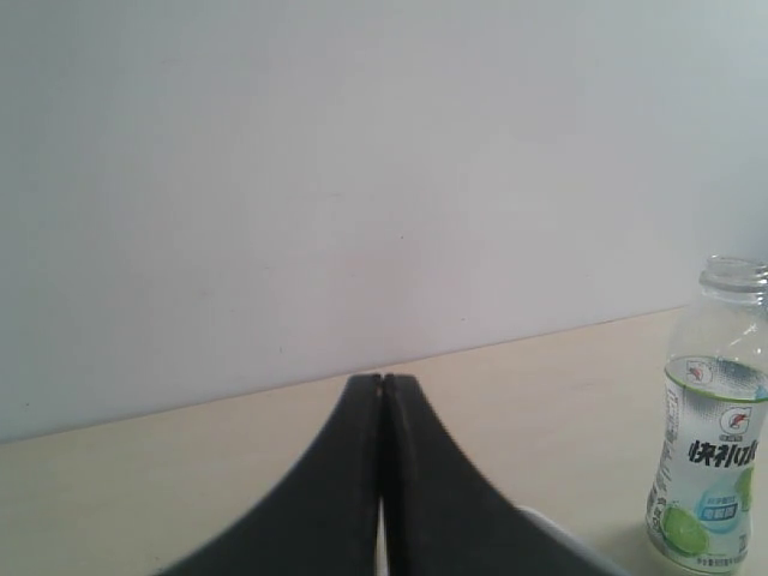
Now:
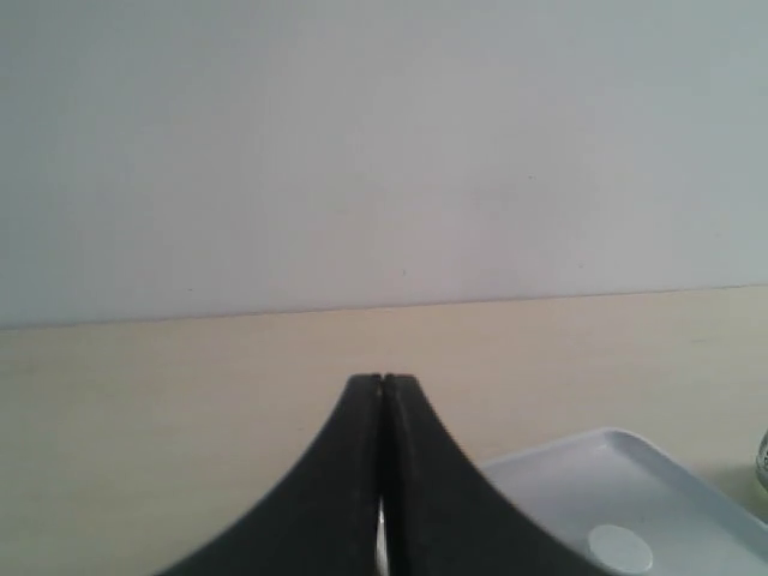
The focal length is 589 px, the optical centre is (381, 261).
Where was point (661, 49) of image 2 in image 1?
[512, 107]
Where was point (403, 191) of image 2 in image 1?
[269, 264]
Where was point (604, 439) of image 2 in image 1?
hidden
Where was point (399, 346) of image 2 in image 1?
[276, 436]
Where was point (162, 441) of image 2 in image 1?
out of view
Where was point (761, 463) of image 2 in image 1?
[651, 523]
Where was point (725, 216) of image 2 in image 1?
[590, 259]
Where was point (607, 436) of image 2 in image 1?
hidden
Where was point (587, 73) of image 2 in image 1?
[445, 133]
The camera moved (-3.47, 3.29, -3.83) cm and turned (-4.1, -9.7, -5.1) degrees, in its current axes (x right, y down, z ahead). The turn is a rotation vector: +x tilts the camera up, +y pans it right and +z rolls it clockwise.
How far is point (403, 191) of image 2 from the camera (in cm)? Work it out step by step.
Same point in image 1: (269, 264)
Lens distortion: small
With the camera's turn undone = (269, 264) rotated by (4.1, 9.7, 5.1) degrees = (372, 217)
Shift in x = 372 - 403 = -31 px
Pixels from centre = 372 - 381 = -9 px
Depth = (focal length × move right - pixels from centre × move ahead) / shift = (589 × (-3.47) - (-9) × (-3.83)) / (-31) = (-2043.83 - 34.47) / (-31) = -2078.3 / (-31) = 67.0 cm
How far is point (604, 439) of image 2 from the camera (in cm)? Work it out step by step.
Same point in image 1: hidden, so can't triangulate
Estimated depth ≈ 52.2 cm
